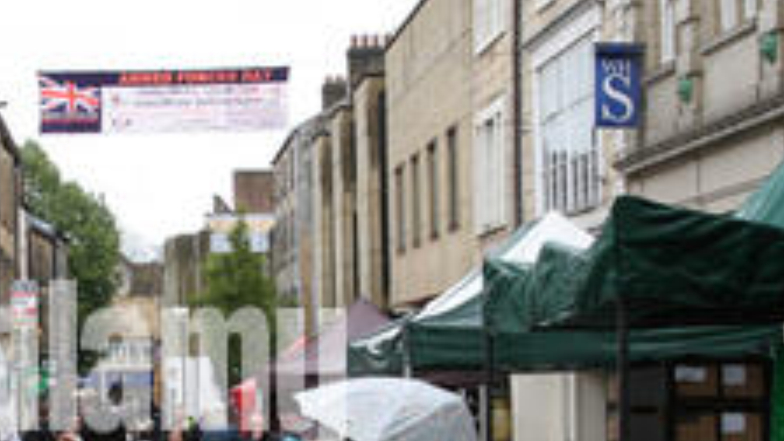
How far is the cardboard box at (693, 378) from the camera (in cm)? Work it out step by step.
Endpoints: (674, 379), (717, 379)
Real size ~ 18.0 cm
Size in the image = 717 - 674 = 43 px
Focal length ~ 1660 px
Depth = focal length * real size / size in the image = 1660 * 18.0 / 43 = 694.9 cm
